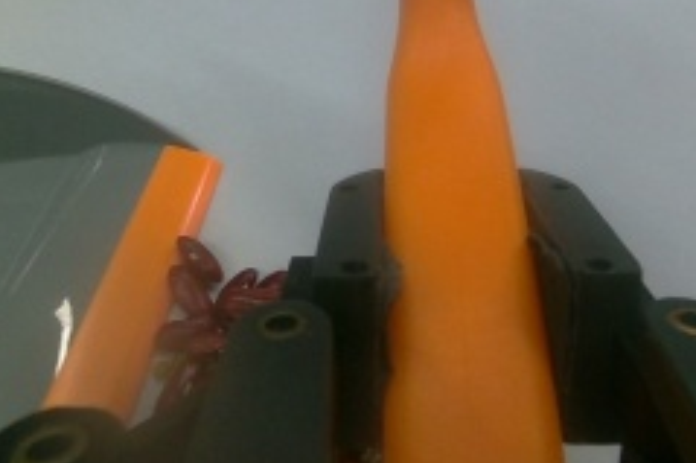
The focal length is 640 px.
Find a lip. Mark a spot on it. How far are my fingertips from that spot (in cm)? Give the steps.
Where the fingertips would meet: pixel (442, 222), depth ≈ 11.2 cm
Lip: pixel (135, 275), depth ≈ 16.1 cm
Ahead = object depth - fingertip depth = 16.1 - 11.2 = 4.9 cm
Right of the fingertips ≈ -7.4 cm
Down from the fingertips ≈ 1.6 cm
Total distance = sqrt(ahead^2 + right^2 + down^2) = sqrt(4.9^2 + (-7.4)^2 + 1.6^2) = 9.0 cm
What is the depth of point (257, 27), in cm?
23.3
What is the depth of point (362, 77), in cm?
21.6
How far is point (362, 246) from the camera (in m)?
0.084
